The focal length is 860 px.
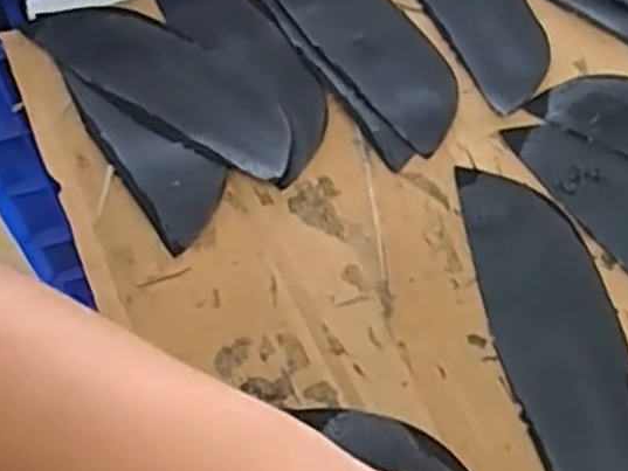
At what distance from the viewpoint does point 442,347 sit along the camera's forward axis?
1.057 feet

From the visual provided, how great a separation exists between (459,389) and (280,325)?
71 millimetres

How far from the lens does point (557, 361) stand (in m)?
0.31

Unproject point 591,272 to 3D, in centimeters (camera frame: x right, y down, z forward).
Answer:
(11.1, 1.5, 33.4)

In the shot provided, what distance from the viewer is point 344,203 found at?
1.173 feet

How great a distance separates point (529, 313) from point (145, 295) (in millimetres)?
148

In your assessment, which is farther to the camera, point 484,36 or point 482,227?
point 484,36

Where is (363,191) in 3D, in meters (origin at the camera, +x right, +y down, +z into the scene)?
(0.021, -0.019, 0.361)

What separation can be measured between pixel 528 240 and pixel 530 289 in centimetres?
2.2

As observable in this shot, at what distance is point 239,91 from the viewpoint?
38.6 cm

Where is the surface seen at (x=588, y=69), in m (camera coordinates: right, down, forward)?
(0.129, -0.078, 0.390)

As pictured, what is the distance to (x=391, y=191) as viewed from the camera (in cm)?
36.1

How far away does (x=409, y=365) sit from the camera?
1.053 ft

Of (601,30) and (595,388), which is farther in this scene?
(601,30)

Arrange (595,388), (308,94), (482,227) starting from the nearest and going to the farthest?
(595,388)
(482,227)
(308,94)

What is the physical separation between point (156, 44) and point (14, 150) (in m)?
0.20

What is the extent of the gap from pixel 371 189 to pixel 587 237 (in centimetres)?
9.1

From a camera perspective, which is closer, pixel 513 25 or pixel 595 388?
pixel 595 388

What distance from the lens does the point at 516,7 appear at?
1.358 ft

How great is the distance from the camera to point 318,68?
1.290 feet

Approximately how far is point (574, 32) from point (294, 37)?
0.14 metres

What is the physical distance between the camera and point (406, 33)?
0.41 meters

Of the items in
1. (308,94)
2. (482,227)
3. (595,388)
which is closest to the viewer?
(595,388)
